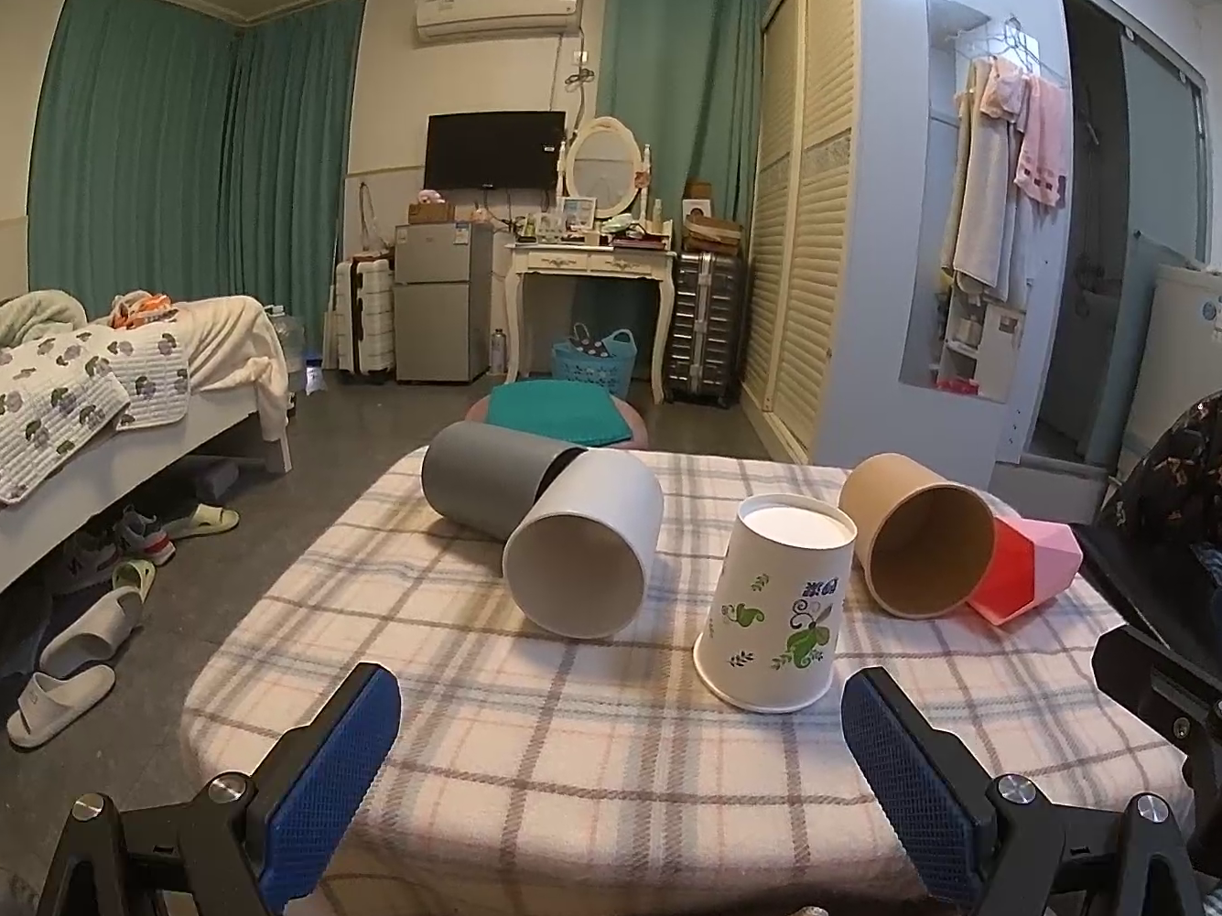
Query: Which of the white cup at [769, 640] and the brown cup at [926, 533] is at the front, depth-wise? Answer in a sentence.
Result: In the comparison between the white cup at [769, 640] and the brown cup at [926, 533], the closer to the camera is the white cup.
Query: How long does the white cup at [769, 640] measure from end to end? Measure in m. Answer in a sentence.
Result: Judging from the image, the white cup at [769, 640] is about 0.100 m long.
